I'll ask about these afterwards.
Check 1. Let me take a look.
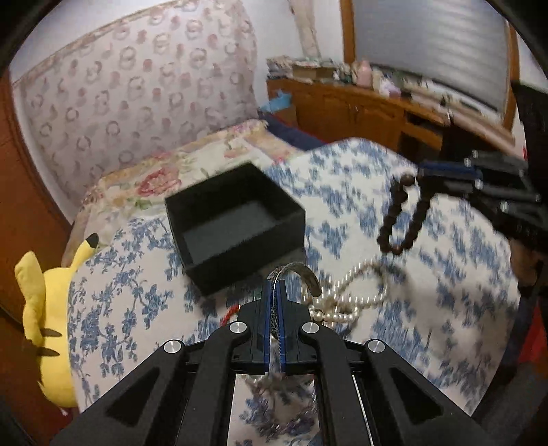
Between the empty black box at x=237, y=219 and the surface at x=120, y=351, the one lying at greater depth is the empty black box at x=237, y=219.
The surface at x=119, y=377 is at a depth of 0.143 m.
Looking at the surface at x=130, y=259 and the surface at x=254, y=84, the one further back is the surface at x=254, y=84.
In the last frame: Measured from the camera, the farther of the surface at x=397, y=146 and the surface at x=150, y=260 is the surface at x=397, y=146.
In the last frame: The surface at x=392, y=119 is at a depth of 1.044 m.
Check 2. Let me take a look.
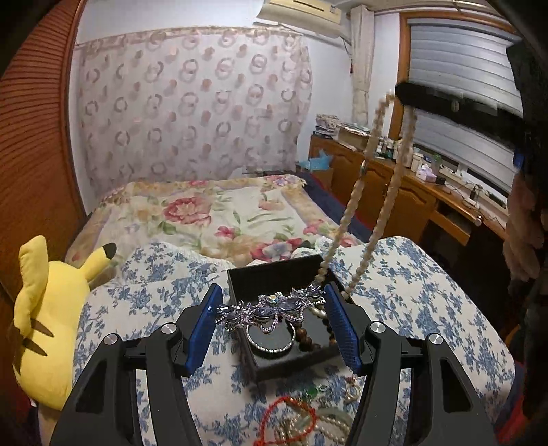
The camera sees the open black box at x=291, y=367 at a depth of 0.181 m.
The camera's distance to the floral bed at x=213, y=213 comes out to 1.014 m.
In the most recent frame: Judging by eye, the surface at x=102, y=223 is 0.766 m from the camera.
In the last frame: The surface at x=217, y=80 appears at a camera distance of 1.487 m.
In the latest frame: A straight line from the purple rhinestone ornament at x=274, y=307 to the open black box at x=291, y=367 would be 0.120 m long.
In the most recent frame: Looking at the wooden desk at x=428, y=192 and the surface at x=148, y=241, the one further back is the wooden desk at x=428, y=192.
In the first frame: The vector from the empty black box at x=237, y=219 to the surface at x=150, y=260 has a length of 0.135 m.
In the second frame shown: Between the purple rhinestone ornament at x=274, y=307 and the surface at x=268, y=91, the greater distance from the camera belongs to the surface at x=268, y=91.
